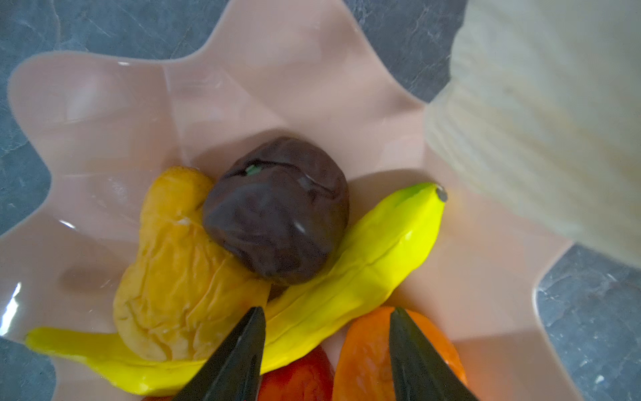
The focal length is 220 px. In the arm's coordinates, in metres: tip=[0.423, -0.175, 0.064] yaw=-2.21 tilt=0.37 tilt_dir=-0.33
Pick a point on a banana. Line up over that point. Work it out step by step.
Banana: pixel (364, 249)
Spot straight below the gripper: (326, 304)
Error right in the image ≈ 0.018 m
Error up in the image ≈ 0.025 m
Image right, in the arm's axes = (cos(yaw), sin(yaw)) = (cos(-2.21), sin(-2.21)) = (-0.597, -0.803)
Image up, in the arm's axes = (-sin(yaw), cos(yaw)) = (0.803, -0.597)
Move = error right · image right + error up · image up = 0.018 · (-0.597, -0.803) + 0.025 · (0.803, -0.597) = (0.009, -0.029) m
Target = tip + move = (0.423, -0.175) + (0.009, -0.029) = (0.432, -0.204) m
Length of the move = √(0.009² + (-0.029)²) = 0.030 m
Lined up before moving (within 0.02 m)? 0.030 ≥ 0.02, so no
